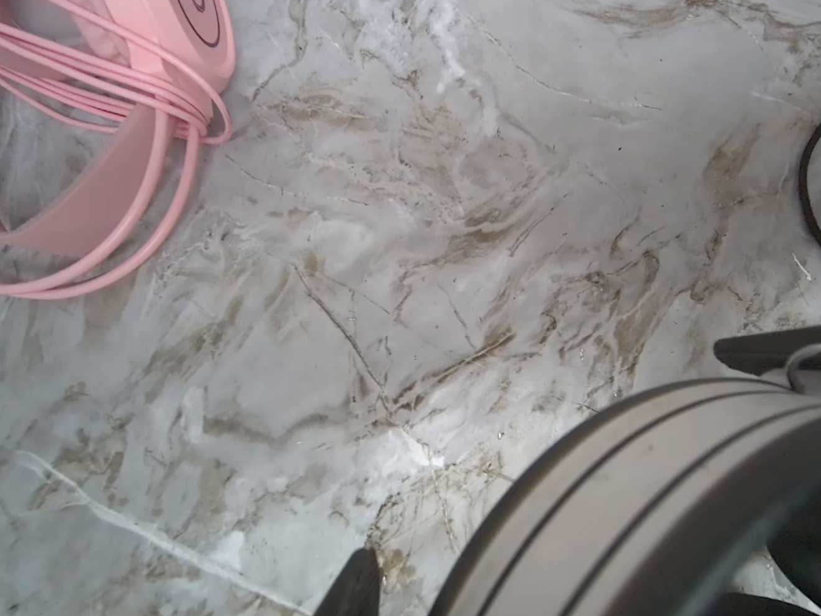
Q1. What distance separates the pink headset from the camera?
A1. roughly 21.0 centimeters

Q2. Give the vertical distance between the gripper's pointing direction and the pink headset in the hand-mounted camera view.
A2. up: 13.1 centimeters

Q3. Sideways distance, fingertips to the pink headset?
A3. left: 15.3 centimeters

